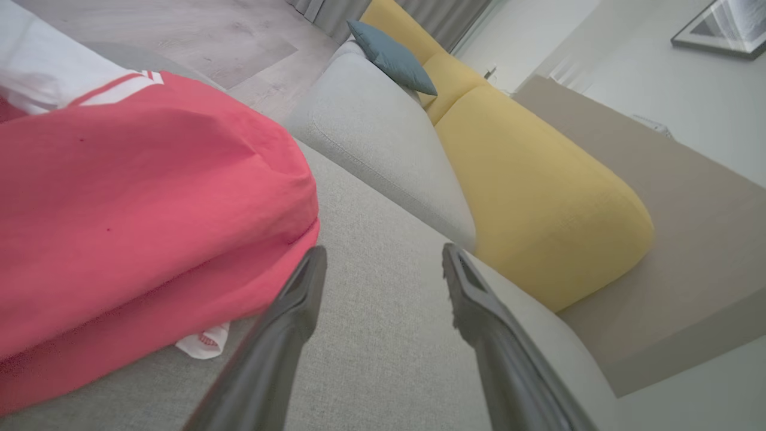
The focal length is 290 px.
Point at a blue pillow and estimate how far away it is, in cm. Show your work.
Pixel: (386, 52)
Endpoints: (348, 21), (436, 94)
Size in pixels = √((436 − 348)² + (94 − 21)²) = 114 px
Physical size ≈ 64.8 cm
Depth = focal length × physical size ÷ size in pixels = 290 × 64.8 ÷ 114 = 164.8 cm
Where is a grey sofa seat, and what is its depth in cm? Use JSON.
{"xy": [357, 118], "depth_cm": 70.4}
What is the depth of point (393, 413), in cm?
22.5
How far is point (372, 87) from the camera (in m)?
1.027
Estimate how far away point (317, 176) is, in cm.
38.0
